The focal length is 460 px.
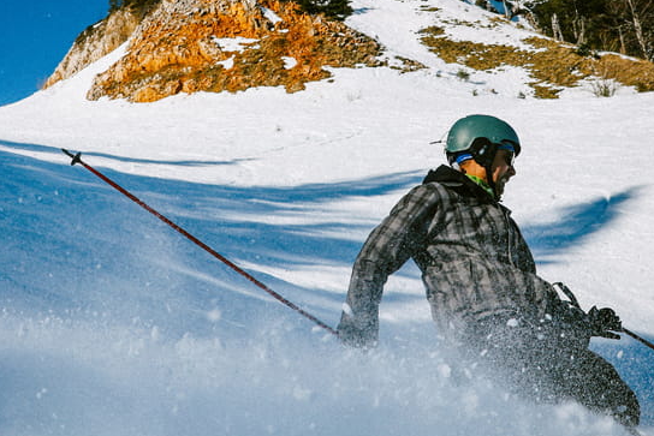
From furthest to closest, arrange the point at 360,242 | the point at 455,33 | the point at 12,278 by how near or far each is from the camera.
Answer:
the point at 455,33 → the point at 360,242 → the point at 12,278

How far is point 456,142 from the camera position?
2.39 metres

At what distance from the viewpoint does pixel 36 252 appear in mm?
2795

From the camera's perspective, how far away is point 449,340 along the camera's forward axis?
6.91ft

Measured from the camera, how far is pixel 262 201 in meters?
7.42

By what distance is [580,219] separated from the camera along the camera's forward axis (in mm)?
6472

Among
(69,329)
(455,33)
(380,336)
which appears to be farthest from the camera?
(455,33)

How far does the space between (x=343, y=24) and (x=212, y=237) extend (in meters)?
24.4

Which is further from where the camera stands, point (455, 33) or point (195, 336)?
point (455, 33)

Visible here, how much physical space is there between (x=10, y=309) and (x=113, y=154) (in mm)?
8528

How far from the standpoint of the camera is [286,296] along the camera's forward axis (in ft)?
12.2

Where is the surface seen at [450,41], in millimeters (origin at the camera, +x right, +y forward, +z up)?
(7114, 27552, 10171)

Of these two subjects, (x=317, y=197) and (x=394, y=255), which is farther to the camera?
(x=317, y=197)

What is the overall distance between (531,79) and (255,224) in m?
20.7

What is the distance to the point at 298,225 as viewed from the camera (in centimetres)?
640

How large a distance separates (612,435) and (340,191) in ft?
20.6

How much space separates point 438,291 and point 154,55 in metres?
27.4

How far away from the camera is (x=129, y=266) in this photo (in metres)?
3.17

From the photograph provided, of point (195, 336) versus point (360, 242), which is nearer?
point (195, 336)

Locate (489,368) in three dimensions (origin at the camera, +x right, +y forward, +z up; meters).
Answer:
(0.71, 2.00, -0.66)

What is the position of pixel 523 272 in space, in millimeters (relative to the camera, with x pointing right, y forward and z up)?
(907, 2143, -254)

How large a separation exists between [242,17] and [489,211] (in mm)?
27542

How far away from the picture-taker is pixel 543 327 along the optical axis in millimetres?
2042
